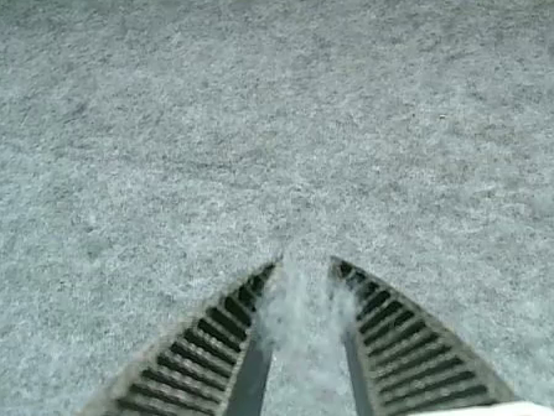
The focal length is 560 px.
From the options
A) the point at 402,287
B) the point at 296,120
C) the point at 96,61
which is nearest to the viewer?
the point at 402,287

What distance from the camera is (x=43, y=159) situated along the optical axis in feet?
0.892

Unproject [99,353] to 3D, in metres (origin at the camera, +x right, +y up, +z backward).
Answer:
(-0.063, -0.052, -0.209)

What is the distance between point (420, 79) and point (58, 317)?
179 millimetres

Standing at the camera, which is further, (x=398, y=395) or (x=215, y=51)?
(x=215, y=51)

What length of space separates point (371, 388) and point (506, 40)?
8.23 inches

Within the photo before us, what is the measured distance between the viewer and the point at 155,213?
23.9 centimetres

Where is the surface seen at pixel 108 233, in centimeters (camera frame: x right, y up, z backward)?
(-7.0, -1.0, -23.9)

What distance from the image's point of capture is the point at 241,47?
286mm

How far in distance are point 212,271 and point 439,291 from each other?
8.5cm

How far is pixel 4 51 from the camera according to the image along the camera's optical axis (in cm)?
32.8

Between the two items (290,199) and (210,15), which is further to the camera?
(210,15)

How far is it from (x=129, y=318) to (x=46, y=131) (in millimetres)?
119

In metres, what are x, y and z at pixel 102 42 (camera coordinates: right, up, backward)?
(-0.096, 0.091, -0.313)

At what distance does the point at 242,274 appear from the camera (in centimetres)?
21.4

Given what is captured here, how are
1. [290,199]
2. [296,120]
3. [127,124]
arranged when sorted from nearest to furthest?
1. [290,199]
2. [296,120]
3. [127,124]

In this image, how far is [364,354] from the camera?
0.334 feet

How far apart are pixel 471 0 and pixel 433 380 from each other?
0.757ft

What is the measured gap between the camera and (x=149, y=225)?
23.6cm

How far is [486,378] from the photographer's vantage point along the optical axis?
9.0 cm

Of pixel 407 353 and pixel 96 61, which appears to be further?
pixel 96 61

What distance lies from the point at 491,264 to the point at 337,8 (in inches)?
6.37

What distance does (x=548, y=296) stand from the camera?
0.601 feet
